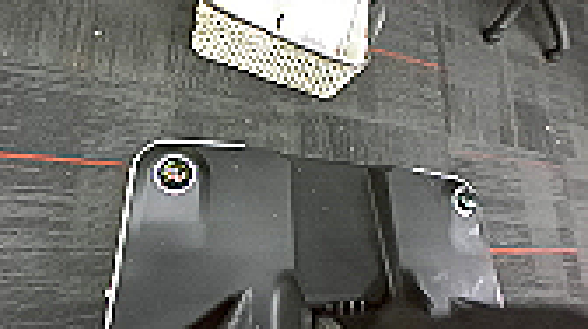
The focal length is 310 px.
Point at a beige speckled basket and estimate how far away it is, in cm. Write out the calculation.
Pixel: (232, 40)
Edge pixels: (197, 25), (342, 84)
Apparent span = √((342 − 197)² + (84 − 25)²) = 157 px
Physical span ≈ 36.6 cm
Distance = focal length × physical span ÷ apparent span = 310 × 36.6 ÷ 157 = 72.3 cm
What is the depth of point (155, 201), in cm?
40.8
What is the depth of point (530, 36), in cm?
138.5
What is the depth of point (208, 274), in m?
0.40
